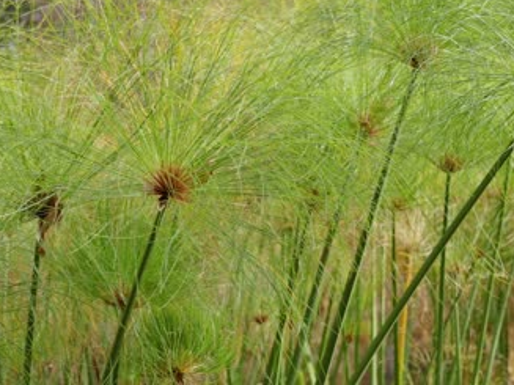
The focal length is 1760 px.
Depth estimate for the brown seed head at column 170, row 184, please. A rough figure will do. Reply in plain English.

The z-distance from the camera to the brown seed head at column 170, row 184 is 2.5 m.

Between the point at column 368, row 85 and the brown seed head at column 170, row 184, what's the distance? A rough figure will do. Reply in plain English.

Measured in 3D, the distance from the point at column 368, row 85 to the brown seed head at column 170, row 184 is 0.5 m.

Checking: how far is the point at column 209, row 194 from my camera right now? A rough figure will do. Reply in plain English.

The depth of the point at column 209, row 194 is 2.6 m.

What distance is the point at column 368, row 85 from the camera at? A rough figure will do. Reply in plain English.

By my estimate, the point at column 368, row 85 is 2.9 m from the camera.

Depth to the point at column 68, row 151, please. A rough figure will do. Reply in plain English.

The photo places the point at column 68, row 151 at a depth of 2.6 m.

